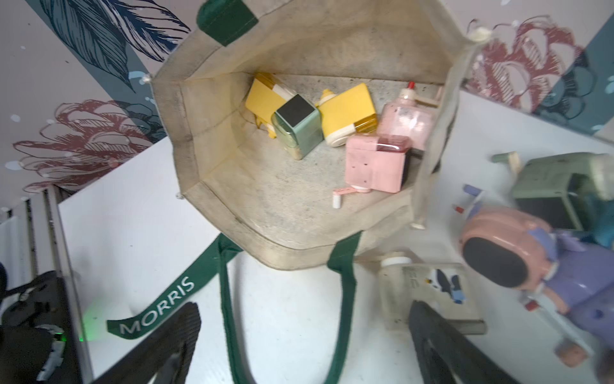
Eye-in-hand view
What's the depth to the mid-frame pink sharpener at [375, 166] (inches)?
11.0
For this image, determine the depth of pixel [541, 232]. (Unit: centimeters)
20.7
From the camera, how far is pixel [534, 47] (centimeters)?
36.1
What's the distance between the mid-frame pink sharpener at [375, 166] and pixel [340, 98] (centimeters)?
11.9
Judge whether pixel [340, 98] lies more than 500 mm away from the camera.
no
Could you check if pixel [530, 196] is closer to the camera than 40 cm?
yes
